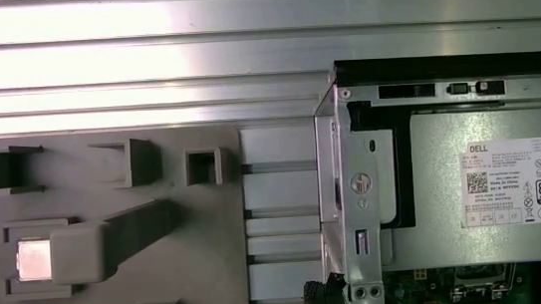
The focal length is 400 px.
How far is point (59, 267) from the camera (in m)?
0.20
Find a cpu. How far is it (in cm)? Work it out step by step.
Location: (32, 260)
Endpoints: (33, 239), (33, 280)
Span in the image = 280 − 239 = 41 px
Physical span ≈ 3.4 cm
Distance = focal length × physical span ÷ span in the image = 400 × 3.4 ÷ 41 = 33.2 cm
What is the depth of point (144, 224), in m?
0.28
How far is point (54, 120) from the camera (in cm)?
35.0
